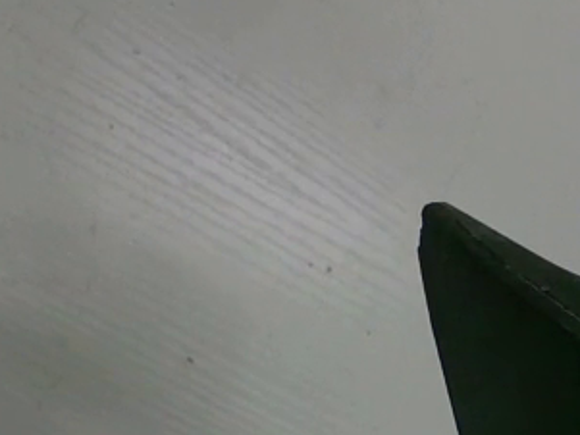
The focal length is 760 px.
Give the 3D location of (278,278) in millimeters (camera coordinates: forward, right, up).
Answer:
(283, -5, -22)

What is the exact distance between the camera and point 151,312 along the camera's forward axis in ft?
0.88

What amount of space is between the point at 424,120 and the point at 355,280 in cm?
6.8

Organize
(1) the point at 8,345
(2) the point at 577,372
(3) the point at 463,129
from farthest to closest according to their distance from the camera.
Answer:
(3) the point at 463,129
(1) the point at 8,345
(2) the point at 577,372

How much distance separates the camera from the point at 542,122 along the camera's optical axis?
1.043 ft

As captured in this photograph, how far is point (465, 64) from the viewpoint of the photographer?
1.011 feet

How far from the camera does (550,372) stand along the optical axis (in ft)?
0.31

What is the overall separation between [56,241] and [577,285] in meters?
0.20

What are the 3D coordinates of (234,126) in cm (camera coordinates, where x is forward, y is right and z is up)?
(27.9, -2.1, 3.4)

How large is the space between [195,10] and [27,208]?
3.70 inches

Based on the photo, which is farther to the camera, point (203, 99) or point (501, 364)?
point (203, 99)

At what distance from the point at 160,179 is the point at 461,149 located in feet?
0.39

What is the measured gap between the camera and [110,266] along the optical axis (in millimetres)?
265

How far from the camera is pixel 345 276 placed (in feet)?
0.96

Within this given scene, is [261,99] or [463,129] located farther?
[463,129]

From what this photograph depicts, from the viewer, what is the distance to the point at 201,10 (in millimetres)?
276

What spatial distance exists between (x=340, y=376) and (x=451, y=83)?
0.12 meters

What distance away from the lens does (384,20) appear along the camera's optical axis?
0.977 feet

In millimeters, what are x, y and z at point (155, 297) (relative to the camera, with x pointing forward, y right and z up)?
(270, -48, -28)

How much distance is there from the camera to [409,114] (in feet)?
0.99

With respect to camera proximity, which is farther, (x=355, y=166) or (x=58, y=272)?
(x=355, y=166)

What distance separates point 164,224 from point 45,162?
4.7 centimetres

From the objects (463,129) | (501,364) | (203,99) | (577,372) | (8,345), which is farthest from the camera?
(463,129)
